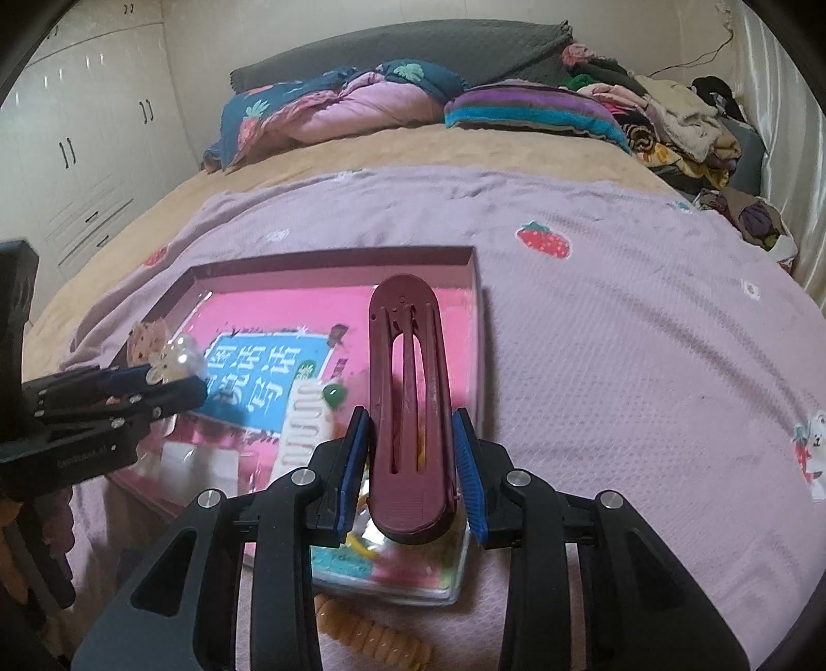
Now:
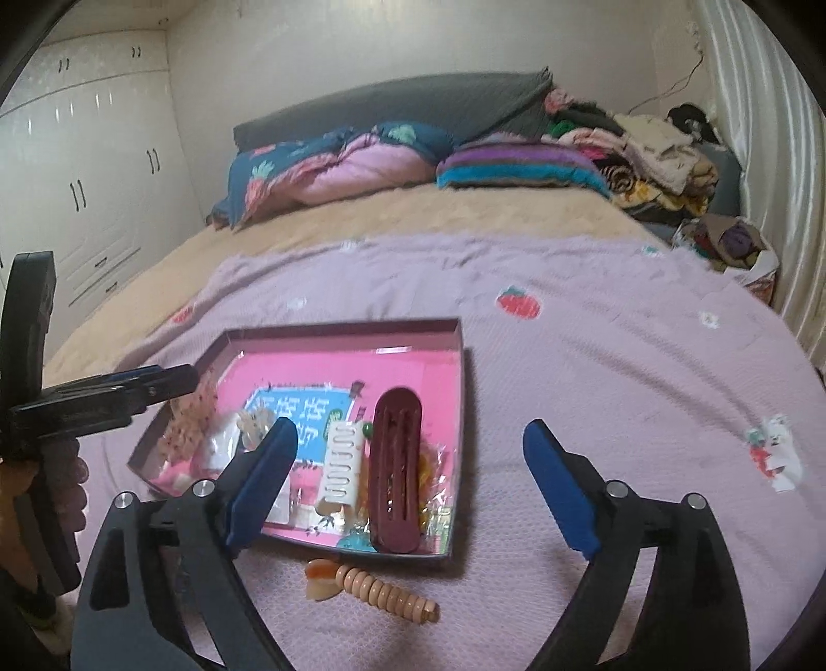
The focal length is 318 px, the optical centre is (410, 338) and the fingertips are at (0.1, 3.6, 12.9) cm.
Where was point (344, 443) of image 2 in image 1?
[309, 410]
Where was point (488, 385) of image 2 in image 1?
[510, 336]
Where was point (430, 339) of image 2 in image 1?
[435, 272]
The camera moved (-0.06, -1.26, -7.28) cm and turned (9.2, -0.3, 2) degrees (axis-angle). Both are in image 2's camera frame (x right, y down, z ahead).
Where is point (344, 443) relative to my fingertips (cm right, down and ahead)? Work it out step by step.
Same point in image 1: (309, 410)
Lens distortion: small
Without the rotation = (309, 410) rotated by (-9.2, 0.3, -2) degrees = (309, 470)
Shift in x = 309 − 344 = -35 px
Pixels from centre = 309 − 410 = -101 px
Depth = (focal length × move right − pixels from centre × move ahead) / shift = (318 × (-0.06) − (-101) × (-7.28)) / (-35) = (-19.08 − 735.28) / (-35) = -754.36 / (-35) = 21.6 cm
Right of the camera ≈ -4.7 cm
Down from the camera ≈ 7.4 cm
Offset = (right, down, depth) − fingertips = (-4.7, 7.4, 21.6) − (0.1, 3.6, 12.9) = (-4.8, 3.8, 8.7) cm
Between the fingers? no
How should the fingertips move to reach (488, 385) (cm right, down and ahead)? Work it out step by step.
Same point in image 1: (510, 336)
Lens distortion: small
Without the rotation = (510, 336) rotated by (-9.2, 0.3, -2) degrees = (514, 384)
Shift in x = 514 − 488 = 26 px
Pixels from centre = 514 − 410 = 104 px
Depth = (focal length × move right − pixels from centre × move ahead) / shift = (318 × (-0.06) − 104 × (-7.28)) / 26 = (-19.08 − (-757.12)) / 26 = 738.04 / 26 = 28.4 cm
Right of the camera ≈ 7.1 cm
Down from the camera ≈ 4.3 cm
Offset = (right, down, depth) − fingertips = (7.1, 4.3, 28.4) − (0.1, 3.6, 12.9) = (7.0, 0.7, 15.5) cm
Between the fingers? no
